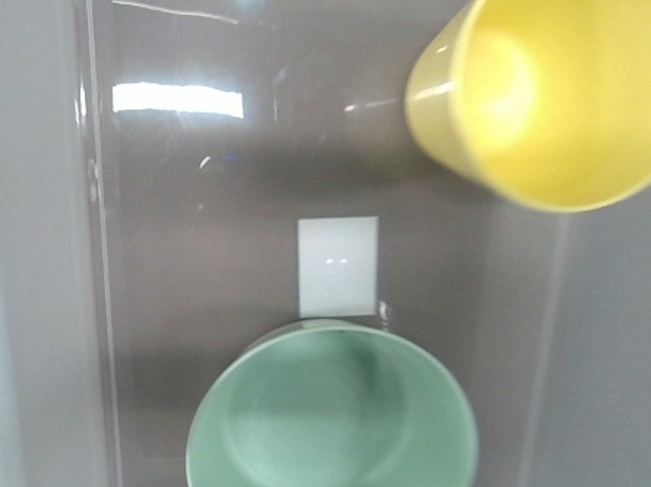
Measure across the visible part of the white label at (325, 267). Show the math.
Actual size ≈ 3.6 cm
Edge pixels: (297, 267), (376, 267)
Size in pixels = 376 - 297 = 79 px
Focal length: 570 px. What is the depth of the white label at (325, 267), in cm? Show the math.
Depth = focal length * actual size / size in pixels = 570 * 3.6 / 79 = 26.0 cm
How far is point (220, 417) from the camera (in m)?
0.27
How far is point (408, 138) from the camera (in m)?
0.25
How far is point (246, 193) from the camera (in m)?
0.25
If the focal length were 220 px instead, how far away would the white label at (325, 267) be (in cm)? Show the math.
Depth = focal length * actual size / size in pixels = 220 * 3.6 / 79 = 10.0 cm
